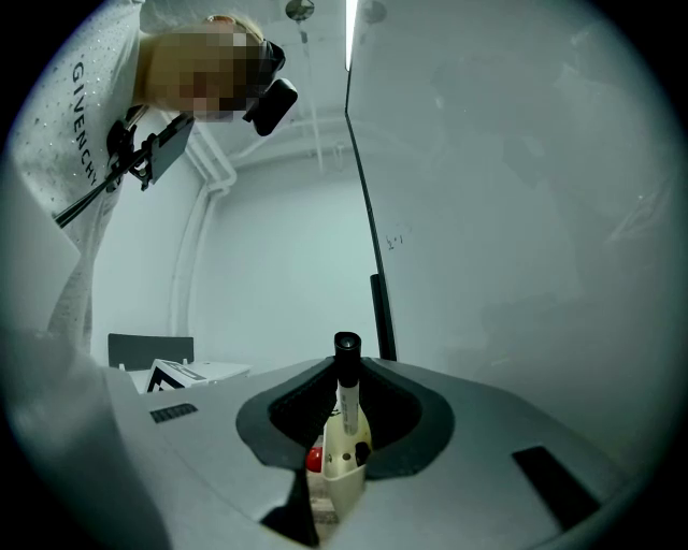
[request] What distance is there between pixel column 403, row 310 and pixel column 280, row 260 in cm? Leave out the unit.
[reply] 168.0
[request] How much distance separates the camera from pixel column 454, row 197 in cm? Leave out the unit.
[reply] 9.3
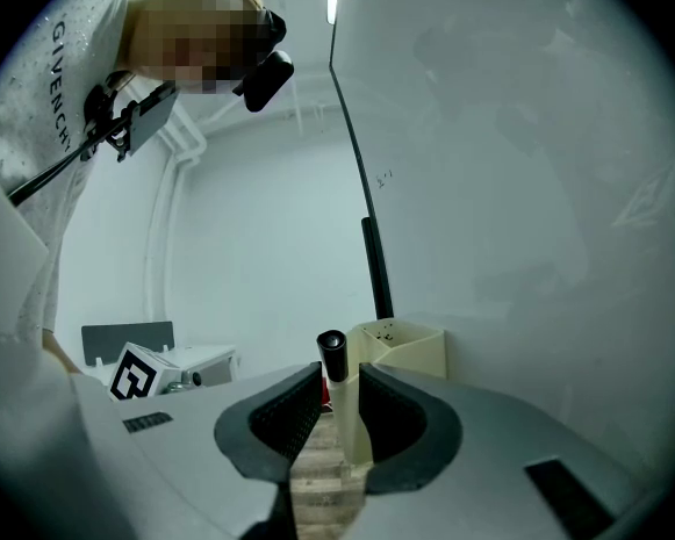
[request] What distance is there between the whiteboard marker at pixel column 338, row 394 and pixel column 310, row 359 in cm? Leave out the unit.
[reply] 159.1
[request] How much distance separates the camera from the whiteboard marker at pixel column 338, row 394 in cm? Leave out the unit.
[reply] 11.8
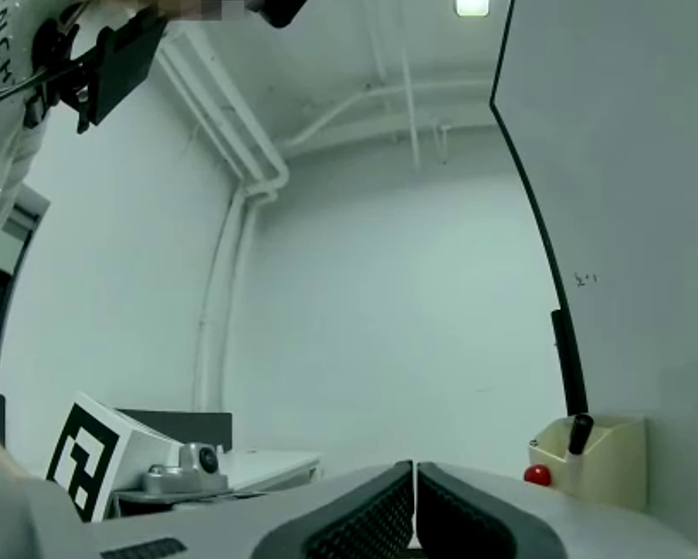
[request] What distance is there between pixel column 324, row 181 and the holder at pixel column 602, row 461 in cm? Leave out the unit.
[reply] 272.6
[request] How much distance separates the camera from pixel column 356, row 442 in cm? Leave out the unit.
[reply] 151.2
